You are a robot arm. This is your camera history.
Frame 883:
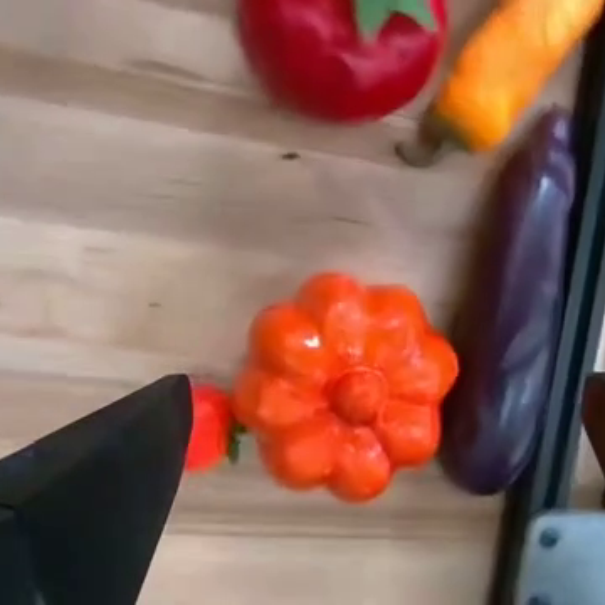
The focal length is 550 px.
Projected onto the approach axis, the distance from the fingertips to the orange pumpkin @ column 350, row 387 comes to 6.2 cm.
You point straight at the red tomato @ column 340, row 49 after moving 1.3 cm to the left and 7.0 cm up.
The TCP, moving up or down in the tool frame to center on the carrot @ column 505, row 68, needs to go 6.7 cm up.
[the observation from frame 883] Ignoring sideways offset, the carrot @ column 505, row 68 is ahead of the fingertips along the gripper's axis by 12.8 cm.
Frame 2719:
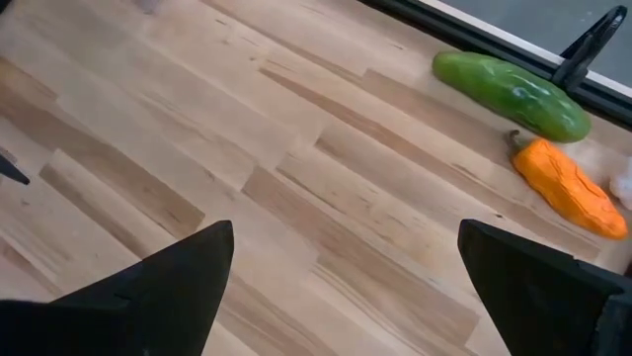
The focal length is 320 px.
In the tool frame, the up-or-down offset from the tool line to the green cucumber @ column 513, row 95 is 2.2 cm up.
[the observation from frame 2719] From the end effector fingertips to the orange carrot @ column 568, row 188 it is 29.0 cm.
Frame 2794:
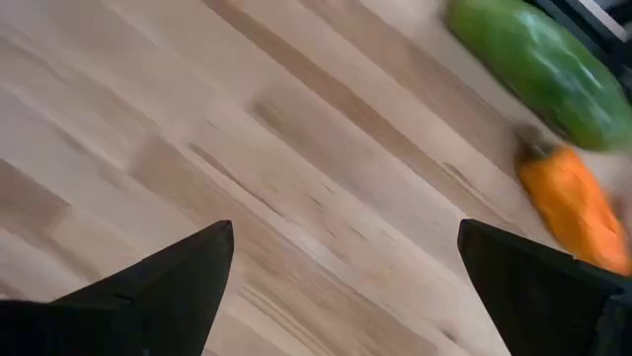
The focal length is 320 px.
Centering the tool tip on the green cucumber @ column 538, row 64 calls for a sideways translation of 13.1 cm to the right.
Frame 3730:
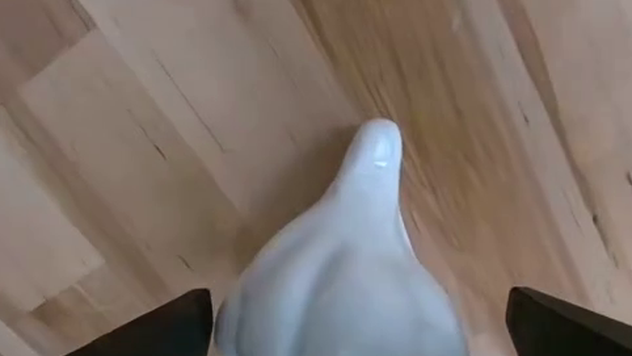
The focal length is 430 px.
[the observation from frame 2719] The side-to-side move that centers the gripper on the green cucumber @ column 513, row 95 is 17.7 cm to the right.
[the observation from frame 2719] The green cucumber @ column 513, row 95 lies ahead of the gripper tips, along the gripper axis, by 22.7 cm.
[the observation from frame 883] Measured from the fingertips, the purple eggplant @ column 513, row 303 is 12.3 cm away.
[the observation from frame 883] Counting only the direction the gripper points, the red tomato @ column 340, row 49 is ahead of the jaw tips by 8.9 cm.
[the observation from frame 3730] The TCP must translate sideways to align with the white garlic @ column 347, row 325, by 0.6 cm to the left.
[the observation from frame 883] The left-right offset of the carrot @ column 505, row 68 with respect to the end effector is 4.9 cm to the right.
